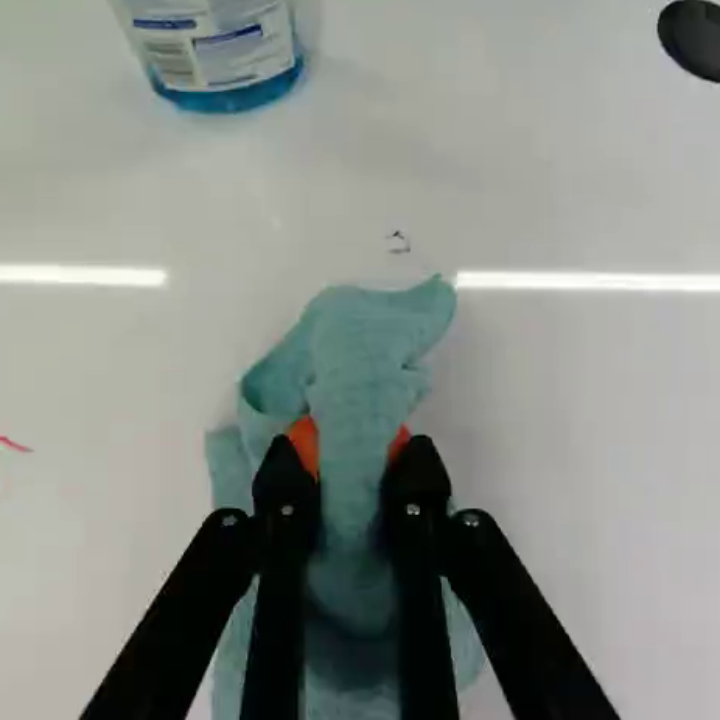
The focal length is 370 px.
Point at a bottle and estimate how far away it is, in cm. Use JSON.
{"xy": [213, 39], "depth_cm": 22.1}
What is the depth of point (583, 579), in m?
0.221
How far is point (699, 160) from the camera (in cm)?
27.3
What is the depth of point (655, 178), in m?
0.270
